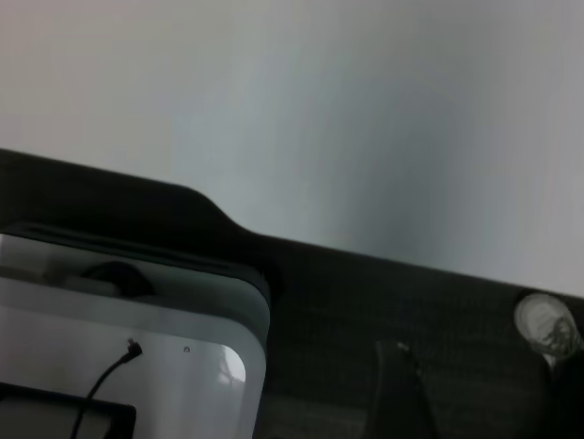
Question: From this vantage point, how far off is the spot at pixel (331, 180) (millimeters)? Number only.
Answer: 431

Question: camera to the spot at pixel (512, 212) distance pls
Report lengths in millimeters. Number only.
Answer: 438

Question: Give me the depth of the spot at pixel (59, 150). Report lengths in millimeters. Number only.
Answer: 424

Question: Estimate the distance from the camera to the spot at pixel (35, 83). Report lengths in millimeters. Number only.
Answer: 414

